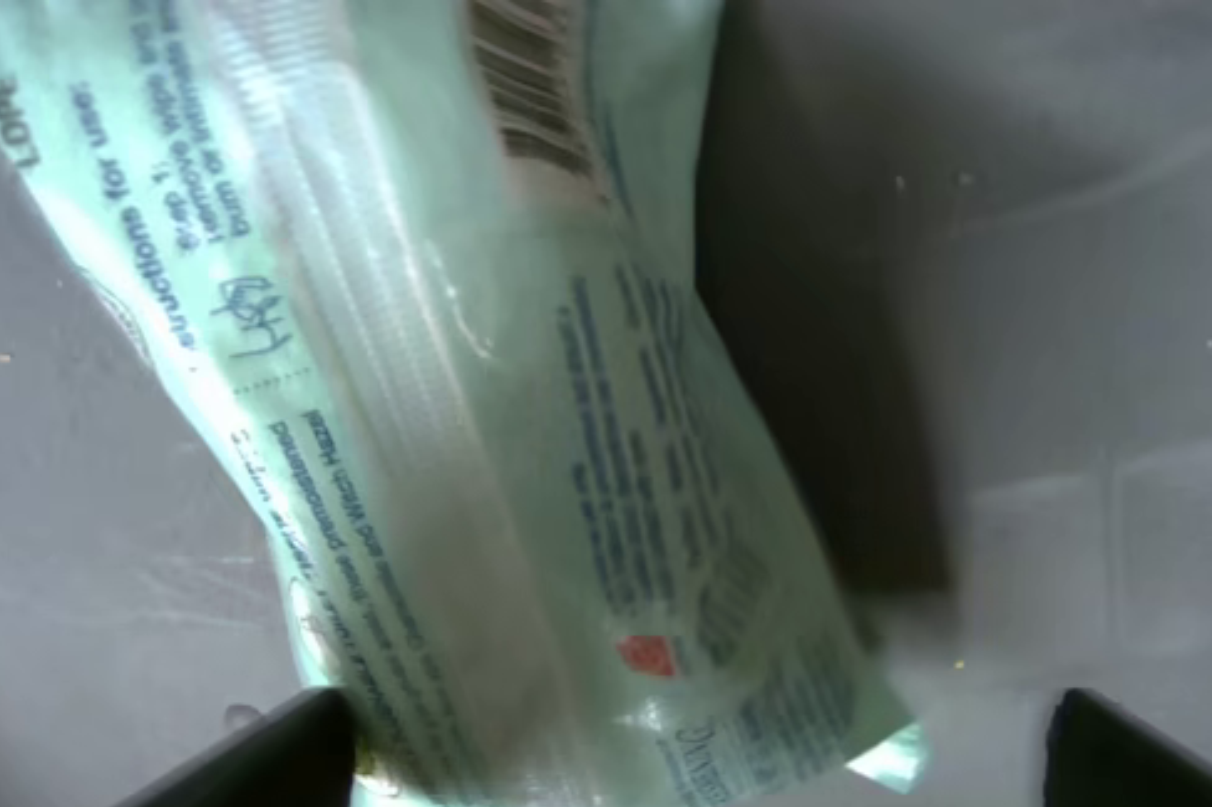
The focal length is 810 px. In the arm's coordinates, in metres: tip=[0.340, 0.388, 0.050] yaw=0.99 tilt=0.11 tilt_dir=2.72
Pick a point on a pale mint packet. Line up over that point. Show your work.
Pale mint packet: pixel (363, 187)
Spot straight below the gripper: (680, 735)
Error right in the image ≈ -0.028 m
Error up in the image ≈ 0.062 m
Image right, in the arm's axes = (cos(yaw), sin(yaw)) = (cos(0.99), sin(0.99)) = (0.549, 0.836)
Image up, in the arm's axes = (-sin(yaw), cos(yaw)) = (-0.836, 0.549)
Move = error right * image right + error up * image up = -0.028 * (0.549, 0.836) + 0.062 * (-0.836, 0.549) = (-0.067, 0.011) m
Target = tip + move = (0.340, 0.388) + (-0.067, 0.011) = (0.273, 0.399) m
Length of the move = sqrt((-0.067)^2 + 0.011^2) = 0.068 m
Lined up before moving (within 0.02 m)? 0.068 >= 0.02, so no
